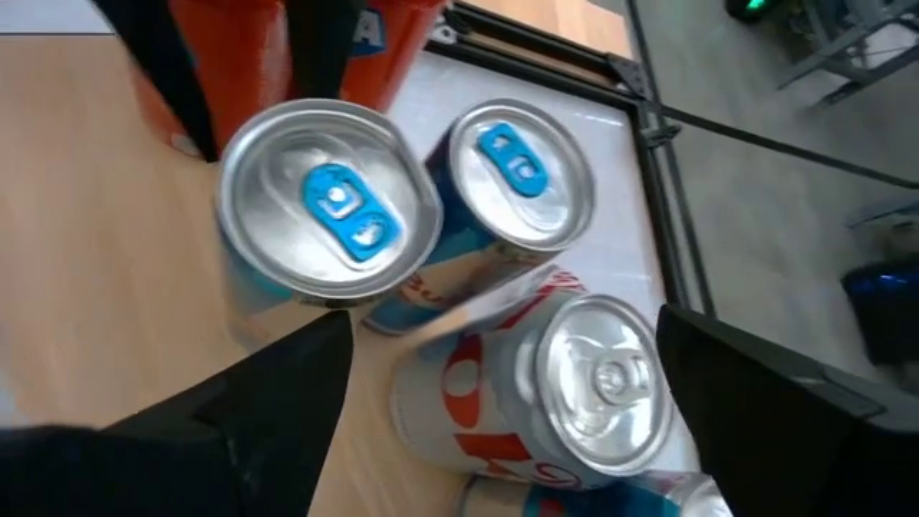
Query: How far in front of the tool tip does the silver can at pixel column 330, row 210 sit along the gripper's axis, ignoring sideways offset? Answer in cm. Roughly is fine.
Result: 1 cm.
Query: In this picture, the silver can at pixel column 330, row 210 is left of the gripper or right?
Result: Left.
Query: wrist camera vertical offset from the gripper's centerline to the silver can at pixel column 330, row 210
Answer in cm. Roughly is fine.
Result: 3 cm up.
